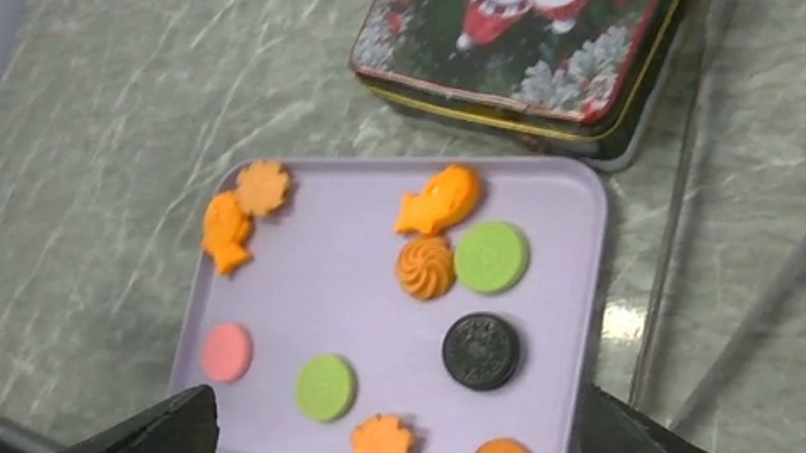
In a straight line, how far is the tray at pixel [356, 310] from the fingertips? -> 304 mm.
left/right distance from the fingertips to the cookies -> Just about 7 mm right.
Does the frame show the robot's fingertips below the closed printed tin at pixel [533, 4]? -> Yes.
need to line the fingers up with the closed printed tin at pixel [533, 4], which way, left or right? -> right
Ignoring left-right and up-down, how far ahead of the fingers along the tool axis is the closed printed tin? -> 277 mm in the pointing direction.
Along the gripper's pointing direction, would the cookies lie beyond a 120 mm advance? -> Yes
